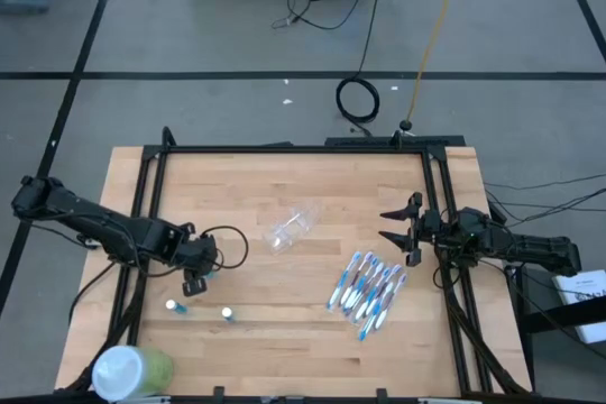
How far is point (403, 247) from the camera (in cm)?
86.8
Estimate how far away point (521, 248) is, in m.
0.852
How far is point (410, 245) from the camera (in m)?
0.834
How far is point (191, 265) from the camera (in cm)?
75.2
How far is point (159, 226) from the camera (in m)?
0.723
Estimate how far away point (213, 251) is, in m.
0.784
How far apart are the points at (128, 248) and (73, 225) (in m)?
0.154
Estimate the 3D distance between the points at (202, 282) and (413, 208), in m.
0.543
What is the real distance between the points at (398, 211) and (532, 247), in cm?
32.3
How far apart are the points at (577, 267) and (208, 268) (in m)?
0.888
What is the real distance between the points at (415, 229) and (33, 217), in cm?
82.2
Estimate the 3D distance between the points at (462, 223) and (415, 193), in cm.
13.8
